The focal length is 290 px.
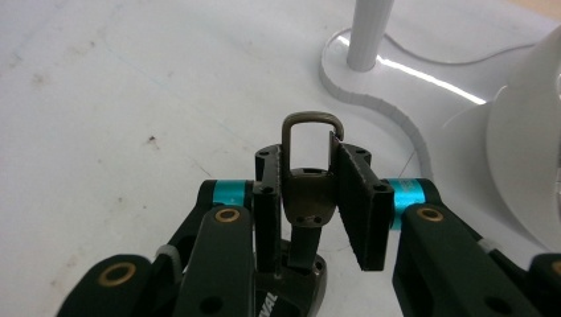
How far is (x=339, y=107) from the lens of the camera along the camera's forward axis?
0.211 meters

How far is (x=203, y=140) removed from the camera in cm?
21.5

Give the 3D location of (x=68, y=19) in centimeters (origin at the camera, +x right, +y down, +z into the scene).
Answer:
(-19.6, -12.9, 26.4)

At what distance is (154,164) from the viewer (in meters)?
0.214

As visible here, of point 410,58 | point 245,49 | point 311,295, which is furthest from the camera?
point 245,49

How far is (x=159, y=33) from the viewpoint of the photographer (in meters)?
0.248

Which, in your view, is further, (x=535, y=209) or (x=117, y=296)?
(x=535, y=209)

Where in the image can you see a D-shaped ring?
(312, 141)

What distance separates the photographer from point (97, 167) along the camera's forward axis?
21.9cm

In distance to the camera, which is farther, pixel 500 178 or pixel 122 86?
pixel 122 86

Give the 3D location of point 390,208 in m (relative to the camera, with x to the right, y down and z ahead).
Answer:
(0.028, 0.012, 0.071)

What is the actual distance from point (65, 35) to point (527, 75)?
340 mm

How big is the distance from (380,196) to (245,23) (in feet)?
0.712

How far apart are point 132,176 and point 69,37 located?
0.153m

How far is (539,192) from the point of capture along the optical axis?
0.388 ft

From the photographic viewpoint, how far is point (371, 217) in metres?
0.072

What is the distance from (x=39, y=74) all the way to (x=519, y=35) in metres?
0.389

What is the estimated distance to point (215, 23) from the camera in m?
0.244
